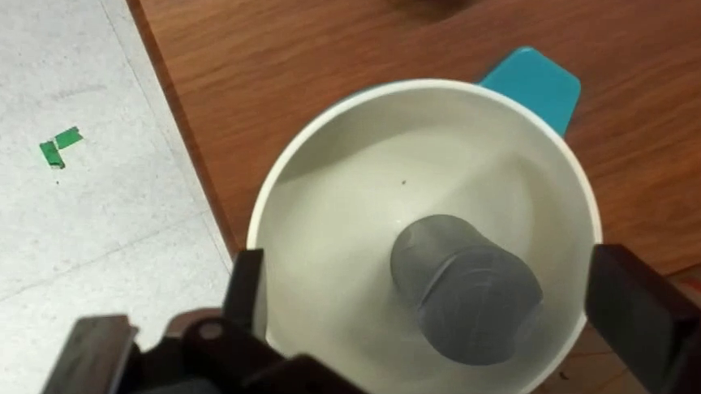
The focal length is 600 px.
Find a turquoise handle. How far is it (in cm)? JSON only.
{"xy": [534, 87], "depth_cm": 20.0}
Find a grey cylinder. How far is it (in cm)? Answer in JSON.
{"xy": [465, 291], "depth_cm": 20.0}
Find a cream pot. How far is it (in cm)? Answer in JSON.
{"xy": [323, 237], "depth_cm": 25.6}
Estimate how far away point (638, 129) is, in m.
0.263
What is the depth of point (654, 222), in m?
0.271
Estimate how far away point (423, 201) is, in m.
0.259
